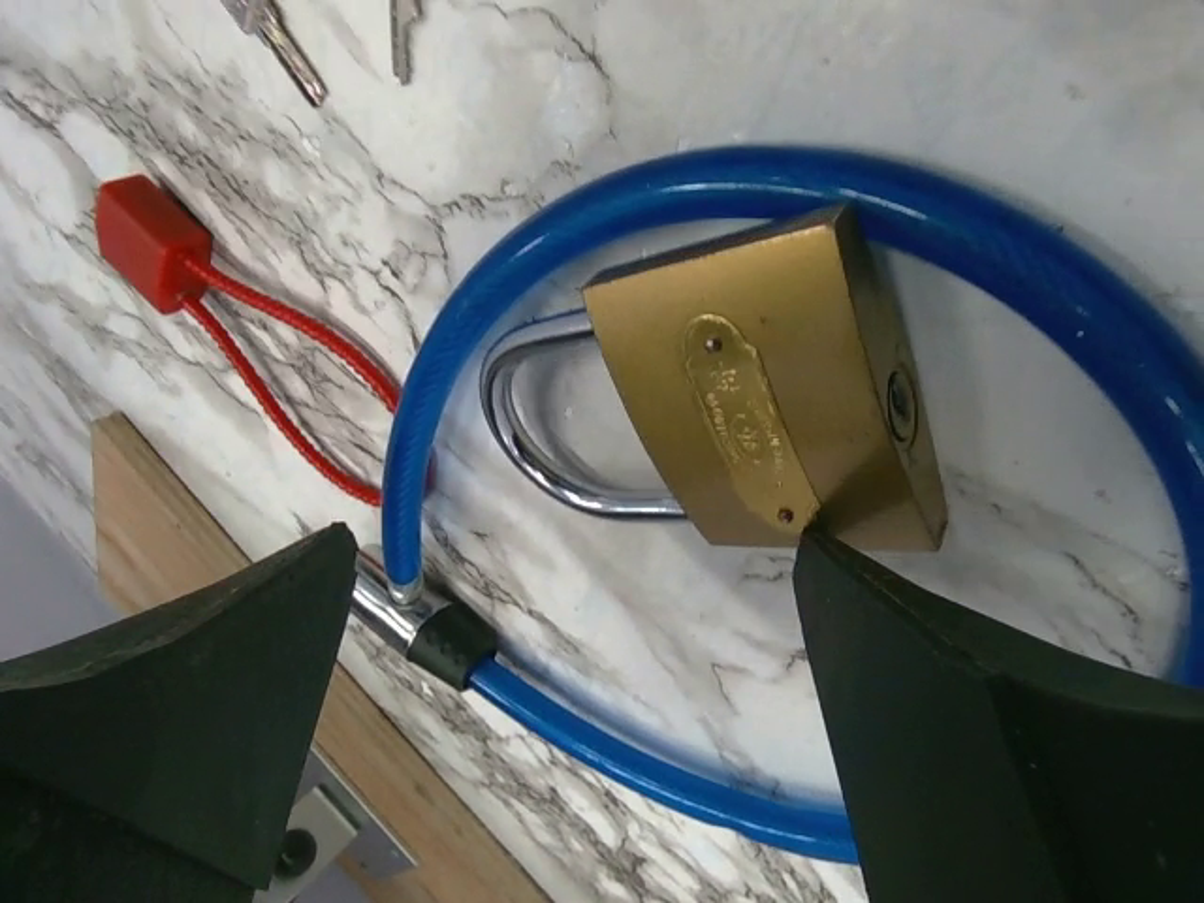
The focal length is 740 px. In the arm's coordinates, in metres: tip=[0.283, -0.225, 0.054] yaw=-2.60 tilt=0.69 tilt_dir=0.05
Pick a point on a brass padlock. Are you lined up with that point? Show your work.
Brass padlock: pixel (759, 352)
Spot straight below the gripper: (676, 468)
Offset right in the picture ≈ 0.026 m
Offset up in the picture ≈ 0.044 m
Picture right, in the arm's axes = (cos(yaw), sin(yaw)) = (cos(-2.60), sin(-2.60)) = (-0.857, -0.516)
Picture up, in the arm's axes = (-sin(yaw), cos(yaw)) = (0.516, -0.857)
Move = offset right × picture right + offset up × picture up = 0.026 × (-0.857, -0.516) + 0.044 × (0.516, -0.857) = (0.000, -0.051) m
Target = tip + move = (0.283, -0.225) + (0.000, -0.051) = (0.283, -0.276) m
Distance to move = √(0.000² + (-0.051)²) = 0.051 m
Lined up (within 0.02 m)? 0.051 ≥ 0.02, so no
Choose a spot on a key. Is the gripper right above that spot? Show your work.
Key: pixel (273, 36)
Spot straight below the gripper: (676, 468)
Offset right in the picture ≈ -0.117 m
Offset up in the picture ≈ 0.088 m
Picture right, in the arm's axes = (cos(yaw), sin(yaw)) = (cos(-2.60), sin(-2.60)) = (-0.857, -0.516)
Picture up, in the arm's axes = (-sin(yaw), cos(yaw)) = (0.516, -0.857)
Move = offset right × picture right + offset up × picture up = -0.117 × (-0.857, -0.516) + 0.088 × (0.516, -0.857) = (0.146, -0.015) m
Target = tip + move = (0.283, -0.225) + (0.146, -0.015) = (0.429, -0.240) m
Distance to move = √(0.146² + (-0.015)²) = 0.147 m
Lined up (within 0.02 m)? 0.147 ≥ 0.02, so no
